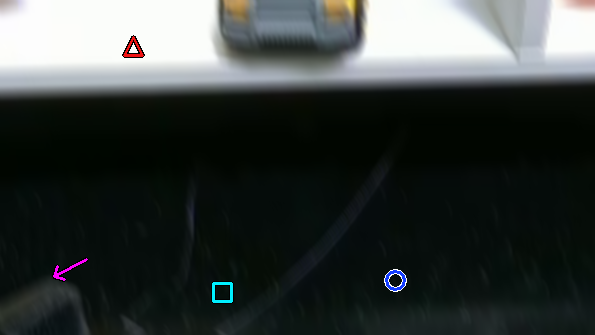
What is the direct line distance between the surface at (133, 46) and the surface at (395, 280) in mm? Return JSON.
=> {"answer_mm": 164}
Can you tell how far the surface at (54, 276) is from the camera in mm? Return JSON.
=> {"answer_mm": 334}
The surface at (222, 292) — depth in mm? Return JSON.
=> {"answer_mm": 320}
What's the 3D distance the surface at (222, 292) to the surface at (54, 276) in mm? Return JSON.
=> {"answer_mm": 82}
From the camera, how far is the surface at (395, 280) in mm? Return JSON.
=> {"answer_mm": 320}
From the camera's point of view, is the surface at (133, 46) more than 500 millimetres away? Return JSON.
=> {"answer": false}
